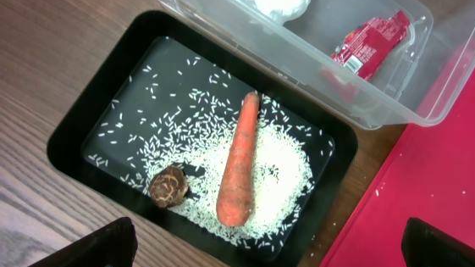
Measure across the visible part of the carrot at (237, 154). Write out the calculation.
Actual size ~ 12.2 cm
Edges: (233, 225), (240, 111)
Size in pixels = sqrt((240 - 233)**2 + (225 - 111)**2) = 114 px
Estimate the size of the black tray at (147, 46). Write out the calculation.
Actual size ~ 26.8 cm
Edges: (92, 79), (323, 218)
Size in pixels = sqrt((323 - 92)**2 + (218 - 79)**2) = 270 px
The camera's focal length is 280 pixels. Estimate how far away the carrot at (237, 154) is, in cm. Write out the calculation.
Depth = focal length * actual size / size in pixels = 280 * 12.2 / 114 = 30.0 cm
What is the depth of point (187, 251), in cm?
30.2
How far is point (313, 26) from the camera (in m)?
0.34
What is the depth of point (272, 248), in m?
0.31
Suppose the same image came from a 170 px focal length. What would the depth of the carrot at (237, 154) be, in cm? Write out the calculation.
Depth = focal length * actual size / size in pixels = 170 * 12.2 / 114 = 18.2 cm
